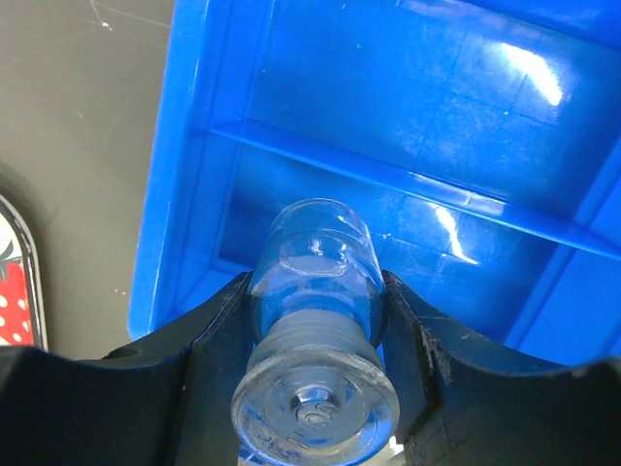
Depth-wise, of pixel x=116, y=328 and pixel x=268, y=38, the nearer is pixel x=268, y=38.
In the real scene, pixel x=268, y=38 and pixel x=420, y=83 are separated by 0.08m, point to point.
Of pixel x=336, y=193 and pixel x=66, y=279, the camera is closer to pixel x=336, y=193.
